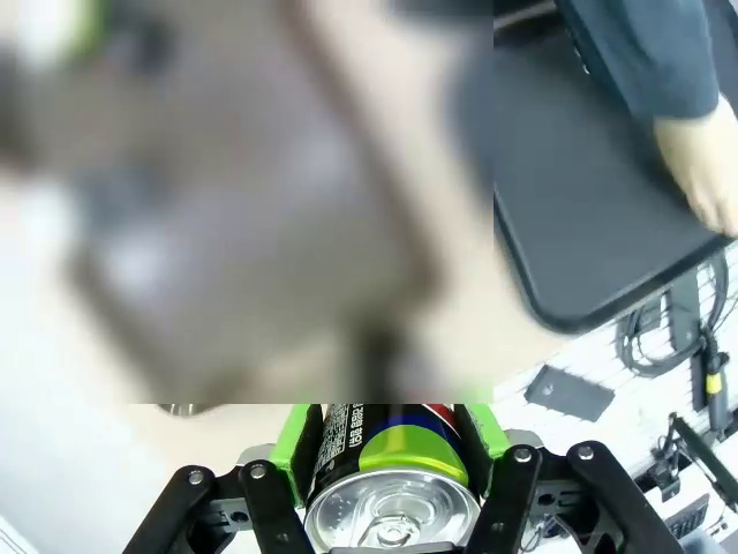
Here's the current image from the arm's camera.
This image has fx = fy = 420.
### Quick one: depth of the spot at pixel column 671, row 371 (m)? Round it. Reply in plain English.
Roughly 0.58 m.

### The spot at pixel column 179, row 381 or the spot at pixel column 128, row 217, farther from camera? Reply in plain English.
The spot at pixel column 179, row 381 sits farther back.

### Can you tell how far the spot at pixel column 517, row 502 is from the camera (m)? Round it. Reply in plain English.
It's 0.08 m away.

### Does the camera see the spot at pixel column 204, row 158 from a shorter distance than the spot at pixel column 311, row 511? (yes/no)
no

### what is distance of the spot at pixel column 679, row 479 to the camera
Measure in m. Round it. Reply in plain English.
Looks like 0.62 m.

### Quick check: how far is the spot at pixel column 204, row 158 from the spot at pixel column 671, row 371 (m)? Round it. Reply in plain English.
Roughly 0.73 m.

